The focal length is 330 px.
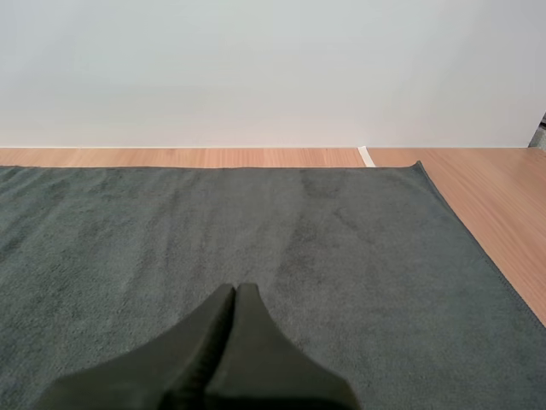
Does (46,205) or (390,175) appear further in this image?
(390,175)

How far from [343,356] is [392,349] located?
0.036 m

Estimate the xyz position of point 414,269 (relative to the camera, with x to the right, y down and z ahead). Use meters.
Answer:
(0.121, 0.055, 0.291)

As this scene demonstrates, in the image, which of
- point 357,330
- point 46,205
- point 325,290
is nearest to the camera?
point 357,330

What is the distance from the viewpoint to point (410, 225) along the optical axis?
0.341 meters

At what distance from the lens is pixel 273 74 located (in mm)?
417

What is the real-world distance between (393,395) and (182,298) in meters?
0.165

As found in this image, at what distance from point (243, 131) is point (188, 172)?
10.1cm

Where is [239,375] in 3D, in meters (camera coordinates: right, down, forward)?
(-0.006, 0.028, 0.055)

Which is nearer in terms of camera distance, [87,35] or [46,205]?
[46,205]

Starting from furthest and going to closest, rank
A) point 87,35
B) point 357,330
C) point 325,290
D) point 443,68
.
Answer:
point 443,68 > point 87,35 > point 325,290 > point 357,330

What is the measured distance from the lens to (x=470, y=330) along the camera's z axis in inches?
9.54

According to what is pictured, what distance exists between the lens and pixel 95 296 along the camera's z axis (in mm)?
260

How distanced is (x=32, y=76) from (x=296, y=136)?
0.342m

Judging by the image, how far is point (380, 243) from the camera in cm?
31.8

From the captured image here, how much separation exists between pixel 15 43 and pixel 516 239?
59.1 centimetres

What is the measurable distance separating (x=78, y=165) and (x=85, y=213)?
0.121 metres

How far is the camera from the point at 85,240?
0.310 m

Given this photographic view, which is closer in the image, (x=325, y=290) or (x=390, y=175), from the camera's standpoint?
(x=325, y=290)

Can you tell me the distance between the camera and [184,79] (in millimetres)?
415

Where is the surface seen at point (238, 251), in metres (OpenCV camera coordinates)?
(-0.035, 0.041, 0.304)

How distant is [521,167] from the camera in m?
0.446

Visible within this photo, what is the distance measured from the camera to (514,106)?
0.458 metres
